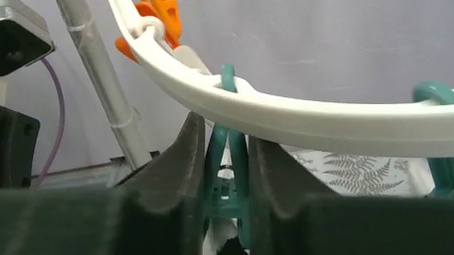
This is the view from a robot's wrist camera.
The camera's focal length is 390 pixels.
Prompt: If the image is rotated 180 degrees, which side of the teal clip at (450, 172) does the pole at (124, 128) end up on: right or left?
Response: right

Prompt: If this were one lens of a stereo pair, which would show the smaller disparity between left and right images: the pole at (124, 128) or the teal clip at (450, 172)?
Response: the pole

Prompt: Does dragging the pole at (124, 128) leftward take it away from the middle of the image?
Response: yes

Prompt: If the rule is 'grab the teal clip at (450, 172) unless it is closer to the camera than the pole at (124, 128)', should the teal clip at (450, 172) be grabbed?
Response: no

